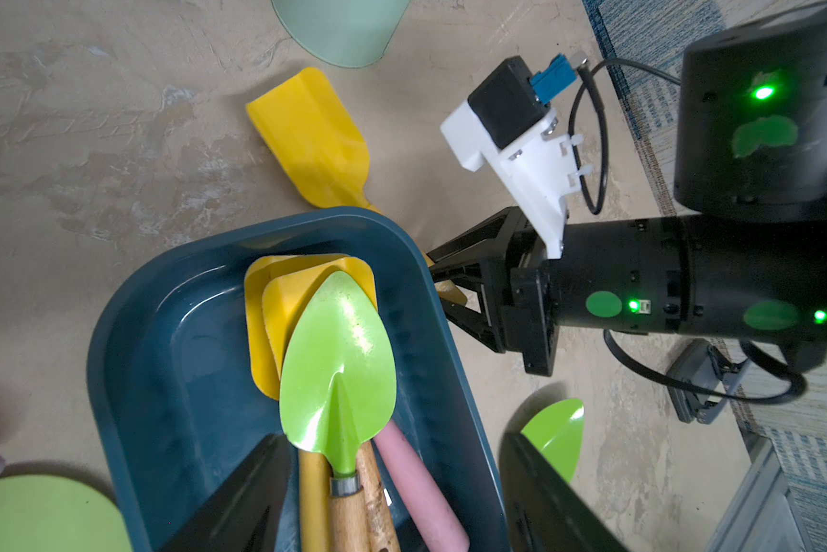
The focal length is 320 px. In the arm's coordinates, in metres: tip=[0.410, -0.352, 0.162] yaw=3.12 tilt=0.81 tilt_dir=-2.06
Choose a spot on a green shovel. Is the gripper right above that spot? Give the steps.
Green shovel: at (340, 366)
Going straight down, the gripper lands at: (322, 401)
Error right in the picture: about 0.009 m
Error up in the picture: about 0.018 m
Picture right, in the arm's axes = (cos(yaw), sin(yaw)) = (cos(3.12), sin(3.12)) = (-1.000, 0.022)
Picture up, in the arm's axes = (-sin(yaw), cos(yaw)) = (-0.022, -1.000)
Move = error right * picture right + error up * picture up = 0.009 * (-1.000, 0.022) + 0.018 * (-0.022, -1.000) = (-0.009, -0.018) m
Goal = tip + move = (0.410, -0.352) + (-0.009, -0.018) = (0.401, -0.370) m
Length of the move = sqrt((-0.009)^2 + (-0.018)^2) = 0.02012 m
Lined up (within 0.02 m)? 0.02012 >= 0.02, so no
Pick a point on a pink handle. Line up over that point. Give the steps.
Pink handle: at (438, 525)
Going straight down, the gripper lands at: (322, 401)
Error right in the picture: about 0.075 m
Error up in the picture: about -0.072 m
Picture right, in the arm's axes = (cos(yaw), sin(yaw)) = (cos(3.12), sin(3.12)) = (-1.000, 0.022)
Picture up, in the arm's axes = (-sin(yaw), cos(yaw)) = (-0.022, -1.000)
Move = error right * picture right + error up * picture up = 0.075 * (-1.000, 0.022) + (-0.072) * (-0.022, -1.000) = (-0.073, 0.074) m
Goal = tip + move = (0.410, -0.352) + (-0.073, 0.074) = (0.337, -0.278) m
Length of the move = sqrt((-0.073)^2 + 0.074^2) = 0.104 m
Lined up to begin with (within 0.02 m)? 0.104 >= 0.02, so no
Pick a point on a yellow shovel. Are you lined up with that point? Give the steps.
Yellow shovel: at (302, 118)
Going straight down, the gripper lands at: (322, 401)
Error right in the picture: about -0.020 m
Error up in the picture: about 0.182 m
Picture right, in the arm's axes = (cos(yaw), sin(yaw)) = (cos(3.12), sin(3.12)) = (-1.000, 0.022)
Picture up, in the arm's axes = (-sin(yaw), cos(yaw)) = (-0.022, -1.000)
Move = error right * picture right + error up * picture up = -0.020 * (-1.000, 0.022) + 0.182 * (-0.022, -1.000) = (0.016, -0.182) m
Goal = tip + move = (0.410, -0.352) + (0.016, -0.182) = (0.426, -0.534) m
Length of the move = sqrt(0.016^2 + (-0.182)^2) = 0.183 m
Lined up (within 0.02 m)? 0.183 >= 0.02, so no
